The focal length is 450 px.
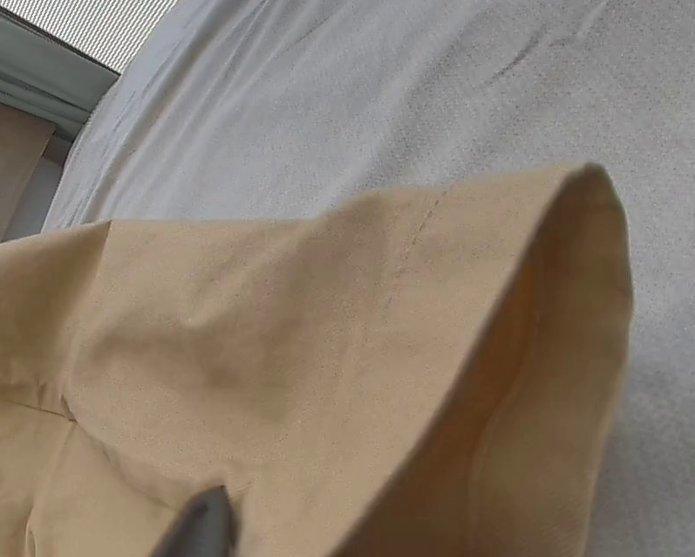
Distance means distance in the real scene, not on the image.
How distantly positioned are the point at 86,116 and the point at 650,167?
143.5 centimetres

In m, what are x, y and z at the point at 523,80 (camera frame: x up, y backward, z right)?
(0.064, -0.144, 0.061)

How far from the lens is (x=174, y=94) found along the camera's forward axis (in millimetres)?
469

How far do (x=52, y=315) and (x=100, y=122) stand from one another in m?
0.936

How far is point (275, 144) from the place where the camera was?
9.96 inches

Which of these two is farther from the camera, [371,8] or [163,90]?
[163,90]

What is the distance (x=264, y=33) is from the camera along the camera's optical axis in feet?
1.102

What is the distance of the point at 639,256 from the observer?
0.104m

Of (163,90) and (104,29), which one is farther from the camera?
(104,29)

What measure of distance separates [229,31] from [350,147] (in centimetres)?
30.7

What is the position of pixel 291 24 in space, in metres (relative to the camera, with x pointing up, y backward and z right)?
(0.187, -0.304, -0.035)

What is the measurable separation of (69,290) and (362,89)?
167mm

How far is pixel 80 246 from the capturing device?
0.178 m

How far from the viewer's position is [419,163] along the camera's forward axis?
16.7cm

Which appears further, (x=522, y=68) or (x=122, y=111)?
(x=122, y=111)

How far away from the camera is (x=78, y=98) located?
110.7cm

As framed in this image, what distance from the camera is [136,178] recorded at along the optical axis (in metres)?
0.449

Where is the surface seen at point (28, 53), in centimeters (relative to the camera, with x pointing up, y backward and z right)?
(62.5, -95.1, -85.3)

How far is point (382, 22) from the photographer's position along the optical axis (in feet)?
0.715

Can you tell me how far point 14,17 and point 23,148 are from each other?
16.09 inches

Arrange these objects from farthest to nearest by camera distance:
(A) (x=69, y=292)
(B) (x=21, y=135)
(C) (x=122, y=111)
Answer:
(B) (x=21, y=135) > (C) (x=122, y=111) > (A) (x=69, y=292)

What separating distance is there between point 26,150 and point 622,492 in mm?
1443

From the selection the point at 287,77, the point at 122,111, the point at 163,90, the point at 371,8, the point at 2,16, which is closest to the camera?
the point at 371,8
